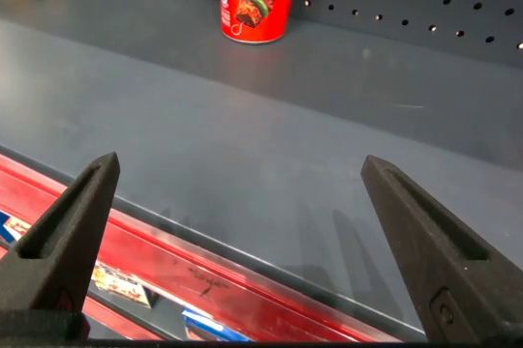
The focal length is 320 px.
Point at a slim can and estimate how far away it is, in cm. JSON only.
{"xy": [255, 18], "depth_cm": 31.4}
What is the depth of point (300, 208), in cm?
19.4
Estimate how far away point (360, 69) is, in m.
0.29
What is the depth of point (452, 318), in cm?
7.4
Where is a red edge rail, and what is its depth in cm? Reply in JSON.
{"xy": [261, 308], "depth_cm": 16.8}
